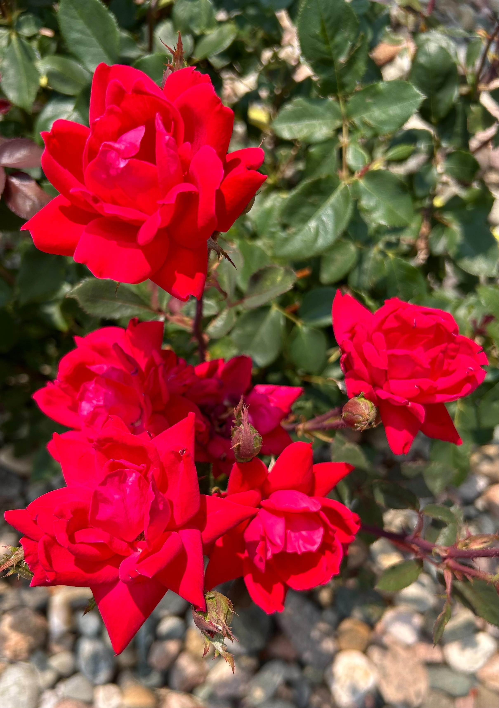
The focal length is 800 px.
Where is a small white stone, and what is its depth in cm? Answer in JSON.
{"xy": [470, 652], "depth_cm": 41.9}
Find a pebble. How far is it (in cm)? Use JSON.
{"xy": [307, 630], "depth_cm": 42.2}
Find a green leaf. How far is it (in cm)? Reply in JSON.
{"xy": [434, 76], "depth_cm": 34.6}
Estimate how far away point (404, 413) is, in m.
0.255
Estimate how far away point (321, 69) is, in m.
0.328
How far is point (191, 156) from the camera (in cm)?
22.9
